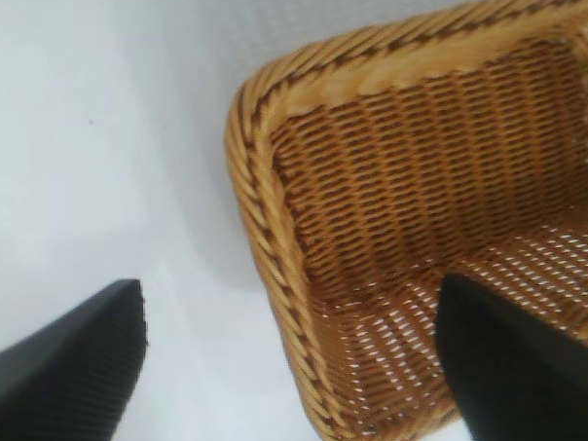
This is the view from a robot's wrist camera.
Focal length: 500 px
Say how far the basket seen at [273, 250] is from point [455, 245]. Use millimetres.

Roughly 169 millimetres

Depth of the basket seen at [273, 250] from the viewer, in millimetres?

Roughly 193 millimetres

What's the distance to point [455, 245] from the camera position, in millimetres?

Roughly 322 millimetres

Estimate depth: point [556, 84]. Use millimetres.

Roughly 311 millimetres

